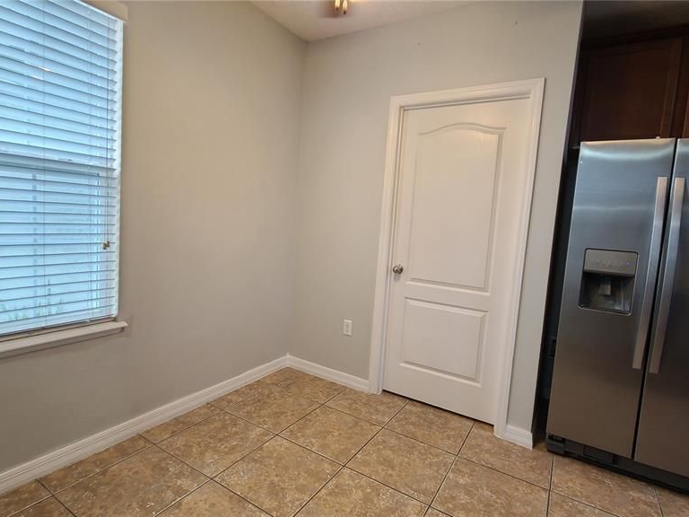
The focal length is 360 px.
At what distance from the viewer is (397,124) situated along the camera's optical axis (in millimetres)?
2475

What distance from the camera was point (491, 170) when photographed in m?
2.20

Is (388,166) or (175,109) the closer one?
(175,109)

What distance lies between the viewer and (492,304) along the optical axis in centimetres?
225

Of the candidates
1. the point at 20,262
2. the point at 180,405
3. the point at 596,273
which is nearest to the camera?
the point at 20,262

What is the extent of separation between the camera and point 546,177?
2.01 m

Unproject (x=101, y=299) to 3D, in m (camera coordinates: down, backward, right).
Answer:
(0.21, -1.86, -1.24)

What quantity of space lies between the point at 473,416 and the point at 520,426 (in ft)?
1.00

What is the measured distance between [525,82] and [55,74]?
235 centimetres

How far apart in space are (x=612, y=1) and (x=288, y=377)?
3.26 metres

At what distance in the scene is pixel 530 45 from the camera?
2.01 m

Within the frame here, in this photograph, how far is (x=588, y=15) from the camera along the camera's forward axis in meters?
2.19

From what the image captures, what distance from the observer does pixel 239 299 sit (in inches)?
103

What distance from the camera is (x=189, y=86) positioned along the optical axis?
2097 mm

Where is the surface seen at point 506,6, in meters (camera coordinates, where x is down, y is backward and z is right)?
(-1.47, -2.06, 0.95)

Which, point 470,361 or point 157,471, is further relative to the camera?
point 470,361

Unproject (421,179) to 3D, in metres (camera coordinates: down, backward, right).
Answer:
(-0.54, -2.45, 0.53)

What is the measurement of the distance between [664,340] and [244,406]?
2.40 metres

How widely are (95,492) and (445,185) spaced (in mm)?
2462

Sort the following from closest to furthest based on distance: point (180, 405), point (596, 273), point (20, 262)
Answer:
point (20, 262) → point (596, 273) → point (180, 405)

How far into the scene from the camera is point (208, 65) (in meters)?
2.18

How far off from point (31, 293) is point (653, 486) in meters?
3.15
